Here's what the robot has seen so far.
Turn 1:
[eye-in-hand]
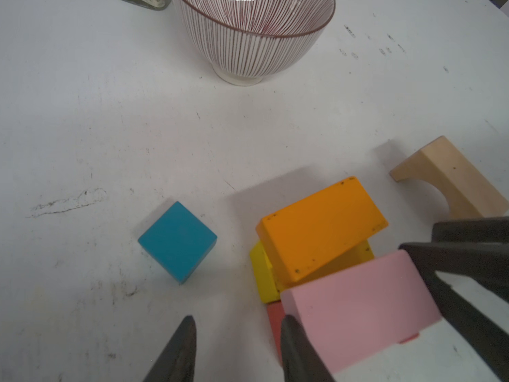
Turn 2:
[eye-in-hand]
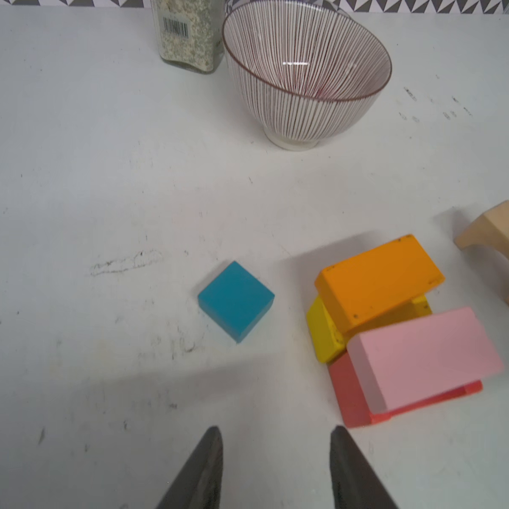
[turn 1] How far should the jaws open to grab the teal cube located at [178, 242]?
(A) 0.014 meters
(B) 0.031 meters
B
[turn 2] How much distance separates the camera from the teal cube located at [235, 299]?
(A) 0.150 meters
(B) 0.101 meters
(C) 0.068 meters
A
